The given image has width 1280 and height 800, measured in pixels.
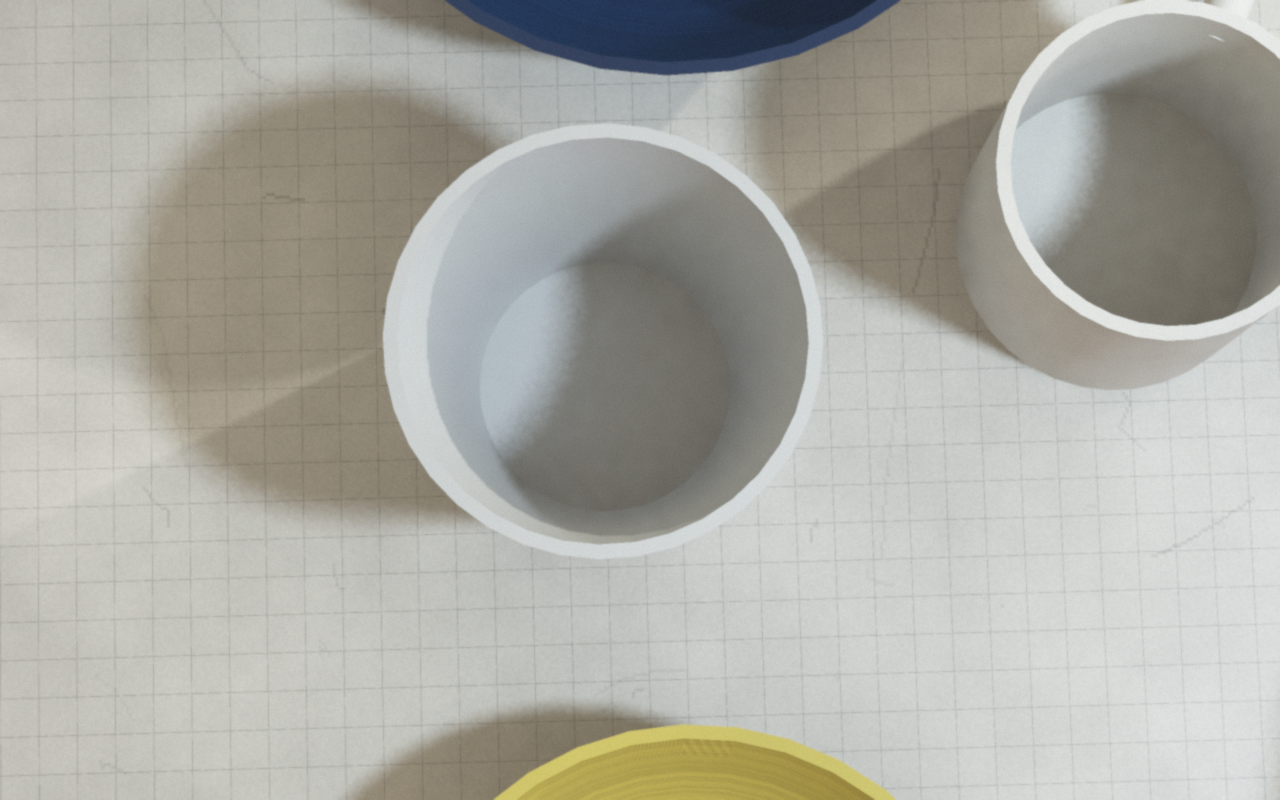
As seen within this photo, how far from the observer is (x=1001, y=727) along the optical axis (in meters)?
0.705

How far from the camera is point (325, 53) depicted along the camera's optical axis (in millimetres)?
724

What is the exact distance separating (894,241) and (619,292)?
66 mm

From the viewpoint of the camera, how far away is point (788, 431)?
2.085 feet

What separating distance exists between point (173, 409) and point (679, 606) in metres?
0.126

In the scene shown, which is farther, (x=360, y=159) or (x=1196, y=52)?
(x=360, y=159)

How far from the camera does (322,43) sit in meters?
0.725

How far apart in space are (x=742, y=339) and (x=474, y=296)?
2.41 inches

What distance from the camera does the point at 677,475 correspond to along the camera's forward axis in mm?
708

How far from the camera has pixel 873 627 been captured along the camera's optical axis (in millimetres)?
708

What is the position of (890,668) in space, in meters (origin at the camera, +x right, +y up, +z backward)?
(0.057, -0.062, -0.707)

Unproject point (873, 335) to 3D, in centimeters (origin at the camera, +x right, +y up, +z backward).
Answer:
(5.4, 1.5, -71.7)

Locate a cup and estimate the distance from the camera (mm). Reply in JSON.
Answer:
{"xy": [603, 341], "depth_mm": 712}

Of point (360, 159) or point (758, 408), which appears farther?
point (360, 159)

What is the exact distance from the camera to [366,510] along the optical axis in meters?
0.711

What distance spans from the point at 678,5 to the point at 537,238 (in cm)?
6.8

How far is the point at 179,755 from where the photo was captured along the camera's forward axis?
70.3cm
